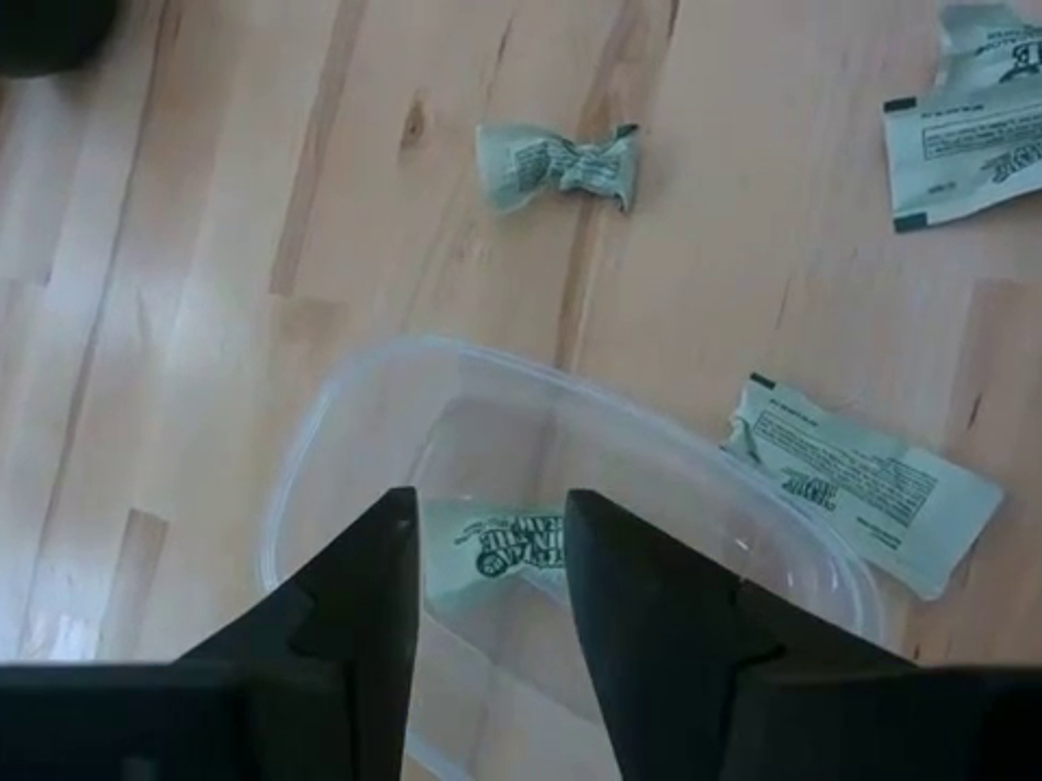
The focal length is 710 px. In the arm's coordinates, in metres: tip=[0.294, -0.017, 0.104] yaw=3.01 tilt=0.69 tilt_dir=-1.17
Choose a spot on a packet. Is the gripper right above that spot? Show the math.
Packet: pixel (908, 506)
Spot straight below the gripper: (603, 538)
Error right in the picture ≈ 0.075 m
Error up in the picture ≈ 0.007 m
Picture right, in the arm's axes = (cos(yaw), sin(yaw)) = (cos(3.01), sin(3.01)) = (-0.991, 0.131)
Picture up, in the arm's axes = (-sin(yaw), cos(yaw)) = (-0.131, -0.991)
Move = error right · picture right + error up · picture up = 0.075 · (-0.991, 0.131) + 0.007 · (-0.131, -0.991) = (-0.075, 0.003) m
Target = tip + move = (0.294, -0.017) + (-0.075, 0.003) = (0.219, -0.014) m
Length of the move = √((-0.075)² + 0.003²) = 0.075 m
Lined up (within 0.02 m)? 0.075 ≥ 0.02, so no
